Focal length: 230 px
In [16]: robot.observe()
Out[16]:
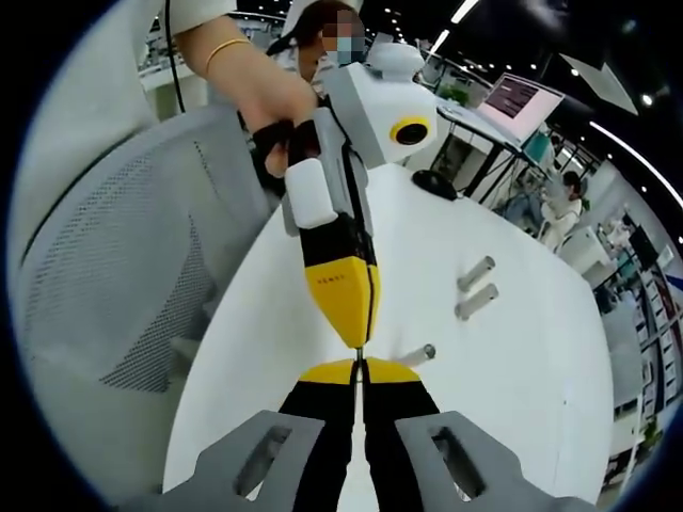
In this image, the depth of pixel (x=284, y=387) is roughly 17 cm.
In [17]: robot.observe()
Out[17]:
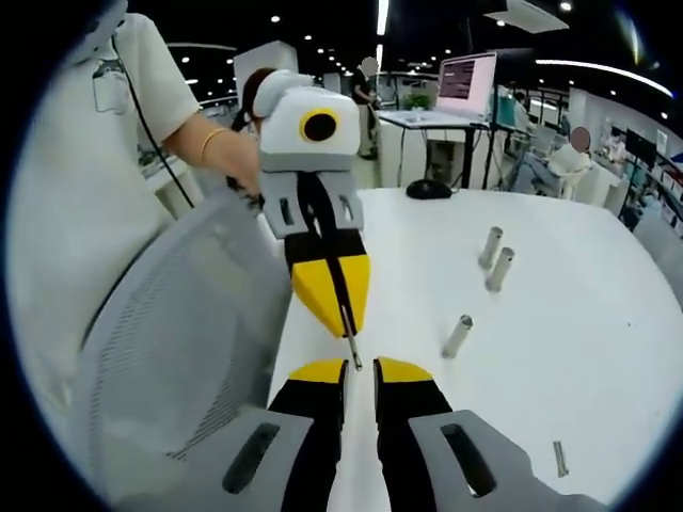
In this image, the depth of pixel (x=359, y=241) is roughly 15 cm.
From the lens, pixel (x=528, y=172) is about 144 cm away.
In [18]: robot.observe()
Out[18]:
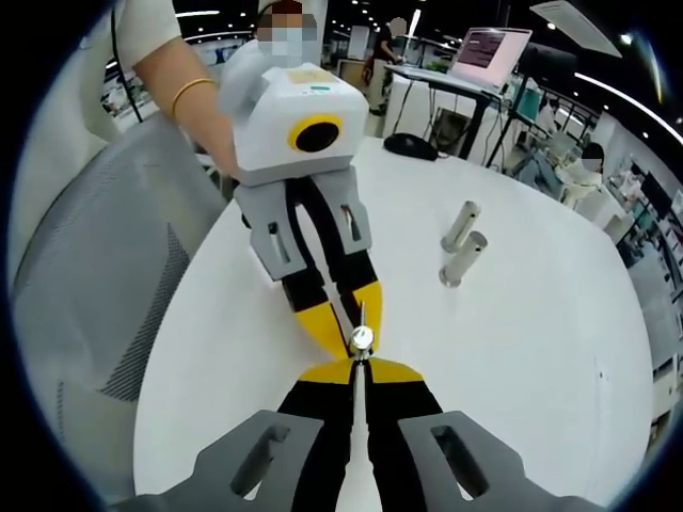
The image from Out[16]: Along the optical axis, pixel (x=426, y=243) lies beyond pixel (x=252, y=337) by 15 cm.
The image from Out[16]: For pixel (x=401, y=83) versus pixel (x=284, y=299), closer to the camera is pixel (x=401, y=83).
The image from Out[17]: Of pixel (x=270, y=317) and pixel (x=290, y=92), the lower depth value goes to pixel (x=290, y=92).
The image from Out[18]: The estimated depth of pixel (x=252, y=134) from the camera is 9 cm.
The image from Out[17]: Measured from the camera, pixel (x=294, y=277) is 13 cm away.
